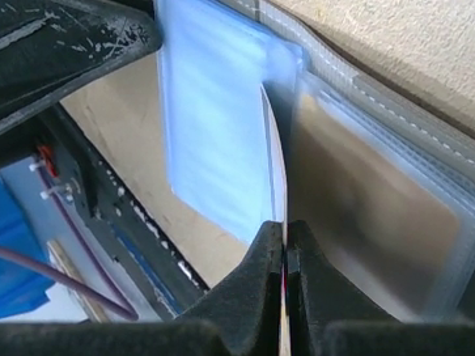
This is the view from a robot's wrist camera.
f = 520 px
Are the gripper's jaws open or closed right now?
Closed or nearly closed

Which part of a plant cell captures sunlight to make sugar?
The chloroplast

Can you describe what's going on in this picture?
Dark gripper fingers reach in from the bottom edge, lined up with a thin, pale sheet seen nearly edge-on. Behind them is a beige surface with clear plastic pockets edged in grey trim, one of them looking light blue. On the left are dark mechanical parts, a purplish cable and something bright blue.

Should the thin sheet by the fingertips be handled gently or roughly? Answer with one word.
Gently

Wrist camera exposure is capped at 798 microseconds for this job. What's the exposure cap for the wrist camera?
The wrist camera's exposure is capped at 798 microseconds.

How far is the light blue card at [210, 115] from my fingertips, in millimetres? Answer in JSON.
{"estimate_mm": 56}

